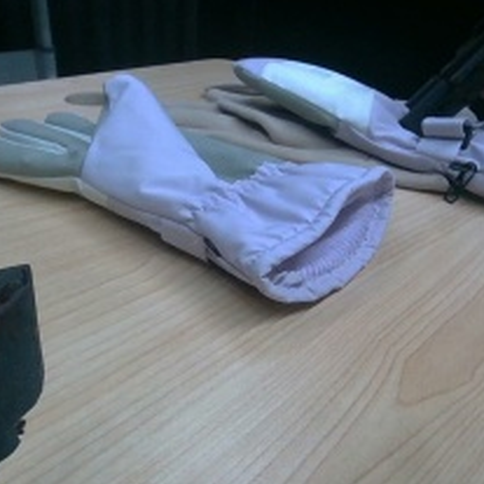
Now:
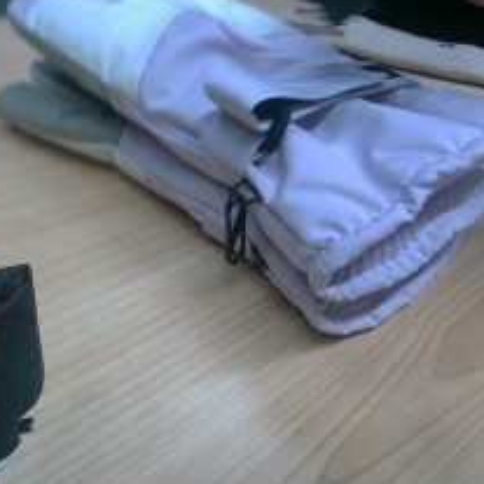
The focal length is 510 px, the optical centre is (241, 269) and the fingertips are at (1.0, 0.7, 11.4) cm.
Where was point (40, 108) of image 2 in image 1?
[9, 155]
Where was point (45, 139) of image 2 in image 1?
[14, 184]
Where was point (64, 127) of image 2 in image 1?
[31, 167]
